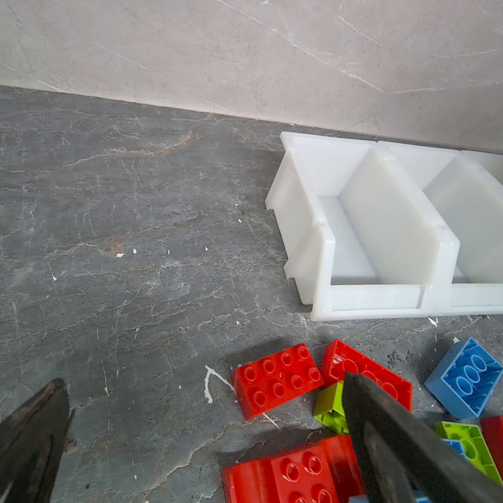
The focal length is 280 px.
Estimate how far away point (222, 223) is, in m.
0.320
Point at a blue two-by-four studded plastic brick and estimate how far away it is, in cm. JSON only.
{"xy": [462, 381], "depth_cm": 23.9}
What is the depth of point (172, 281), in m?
0.267
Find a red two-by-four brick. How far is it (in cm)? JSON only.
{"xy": [278, 378], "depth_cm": 21.2}
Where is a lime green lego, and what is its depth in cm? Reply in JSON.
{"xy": [328, 411], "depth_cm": 19.8}
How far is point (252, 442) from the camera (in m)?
0.201
